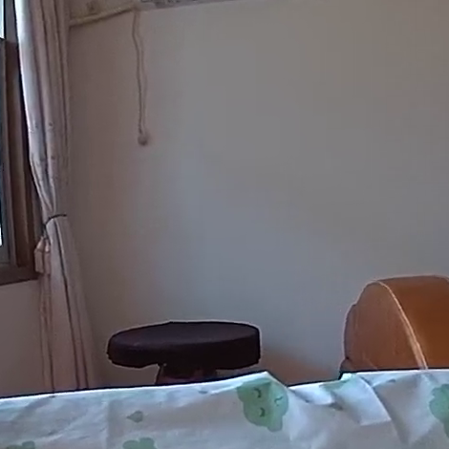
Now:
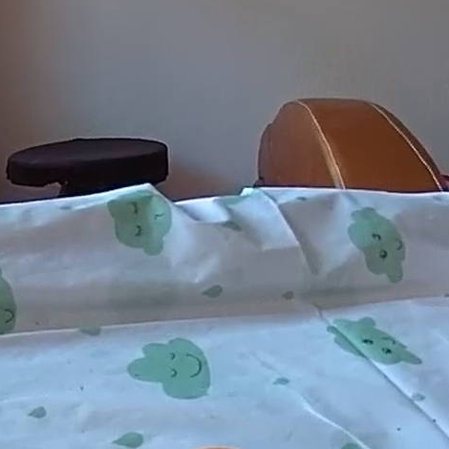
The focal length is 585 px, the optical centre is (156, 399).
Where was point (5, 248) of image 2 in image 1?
[155, 424]
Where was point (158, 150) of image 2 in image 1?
[251, 333]
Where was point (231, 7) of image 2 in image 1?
[312, 190]
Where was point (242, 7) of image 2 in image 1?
[322, 189]
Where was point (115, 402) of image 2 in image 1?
out of view
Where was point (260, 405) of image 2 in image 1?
out of view
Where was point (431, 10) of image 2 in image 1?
out of view
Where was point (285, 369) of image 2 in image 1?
out of view
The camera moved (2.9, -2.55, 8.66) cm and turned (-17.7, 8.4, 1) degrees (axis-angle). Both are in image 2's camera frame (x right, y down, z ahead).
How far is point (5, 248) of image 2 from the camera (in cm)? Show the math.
Match in image 1: (155, 424)
Lens distortion: too large to triangulate
Estimated depth ≈ 36.6 cm
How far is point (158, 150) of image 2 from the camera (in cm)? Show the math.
Match in image 1: (251, 333)
Lens distortion: too large to triangulate
Estimated depth ≈ 190.9 cm
